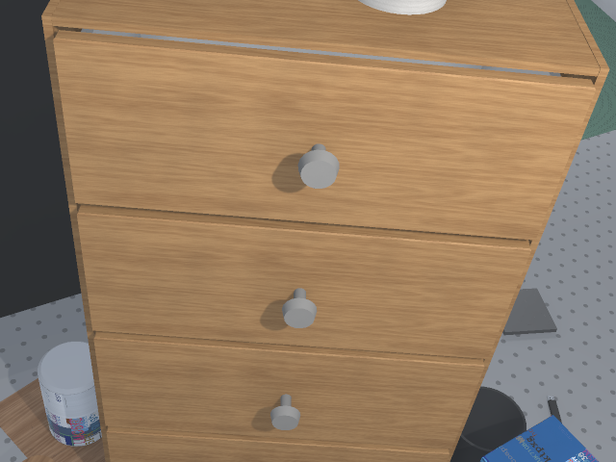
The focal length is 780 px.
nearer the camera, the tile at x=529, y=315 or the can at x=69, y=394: can
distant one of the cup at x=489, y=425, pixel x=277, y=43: cup at x=489, y=425
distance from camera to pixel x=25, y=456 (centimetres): 90.4
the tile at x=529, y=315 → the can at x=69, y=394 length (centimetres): 65.1
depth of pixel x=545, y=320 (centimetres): 113.4
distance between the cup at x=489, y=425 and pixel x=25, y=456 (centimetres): 54.4
